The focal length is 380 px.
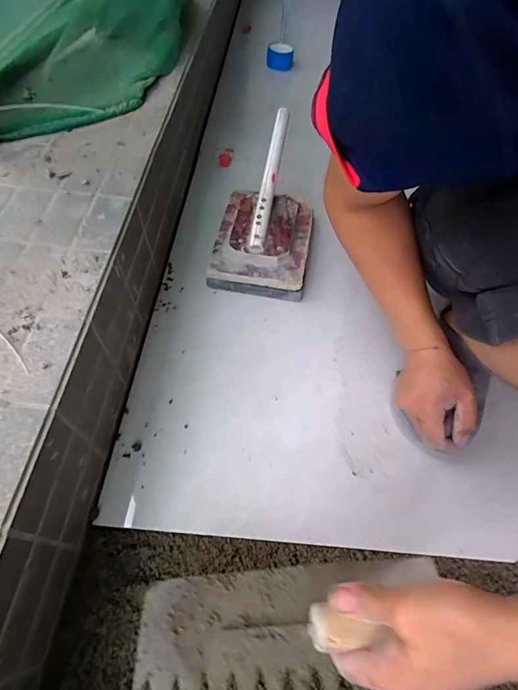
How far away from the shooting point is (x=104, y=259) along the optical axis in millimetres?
444

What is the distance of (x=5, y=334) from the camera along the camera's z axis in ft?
1.242

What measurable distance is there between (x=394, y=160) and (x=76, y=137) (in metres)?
0.497

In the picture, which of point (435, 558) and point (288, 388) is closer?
point (435, 558)

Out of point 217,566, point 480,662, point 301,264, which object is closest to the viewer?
point 480,662

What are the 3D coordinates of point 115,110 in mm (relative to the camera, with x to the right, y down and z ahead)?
(-228, -373, 606)

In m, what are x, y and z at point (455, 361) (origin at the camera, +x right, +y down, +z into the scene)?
(0.233, 0.019, 0.453)

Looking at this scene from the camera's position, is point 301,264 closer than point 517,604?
No

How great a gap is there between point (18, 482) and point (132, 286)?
29.2 centimetres

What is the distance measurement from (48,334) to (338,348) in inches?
15.50

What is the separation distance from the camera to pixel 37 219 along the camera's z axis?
469mm

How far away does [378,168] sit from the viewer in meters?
0.293

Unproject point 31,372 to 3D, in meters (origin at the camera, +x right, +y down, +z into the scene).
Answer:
(-0.214, 0.026, 0.360)

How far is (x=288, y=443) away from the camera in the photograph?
503 millimetres

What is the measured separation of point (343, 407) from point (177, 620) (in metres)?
0.316

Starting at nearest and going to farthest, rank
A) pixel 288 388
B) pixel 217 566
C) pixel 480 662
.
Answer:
pixel 480 662 → pixel 217 566 → pixel 288 388

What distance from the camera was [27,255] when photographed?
438mm

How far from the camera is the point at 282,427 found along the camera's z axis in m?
0.515

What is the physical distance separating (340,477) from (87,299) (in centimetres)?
36.6

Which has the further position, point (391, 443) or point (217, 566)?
point (391, 443)

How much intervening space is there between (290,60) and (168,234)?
81.7cm

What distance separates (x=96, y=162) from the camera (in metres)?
0.538

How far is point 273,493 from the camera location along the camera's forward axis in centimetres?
46.8
